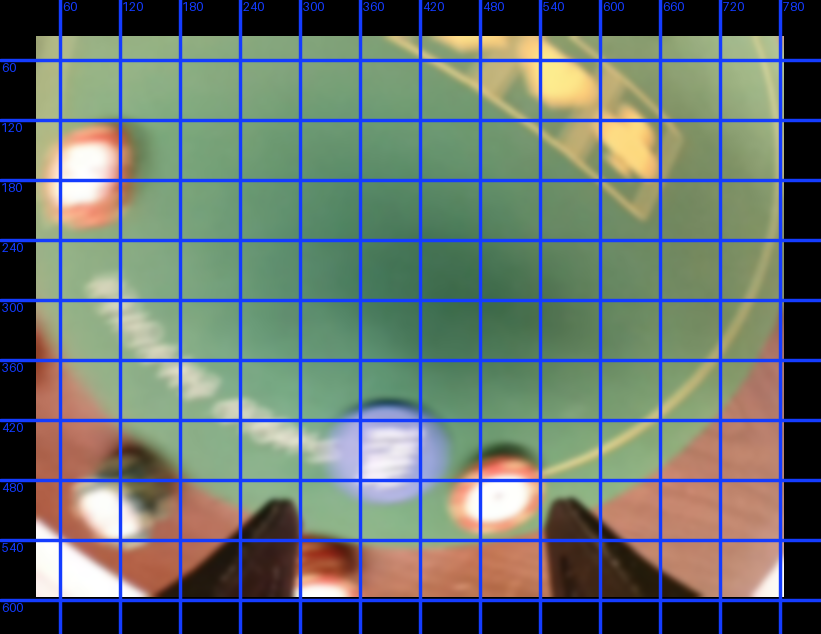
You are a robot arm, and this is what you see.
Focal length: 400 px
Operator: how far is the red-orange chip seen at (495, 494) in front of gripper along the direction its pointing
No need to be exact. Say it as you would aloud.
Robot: Fifty-five millimetres.
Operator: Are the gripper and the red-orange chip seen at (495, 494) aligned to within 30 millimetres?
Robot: No.
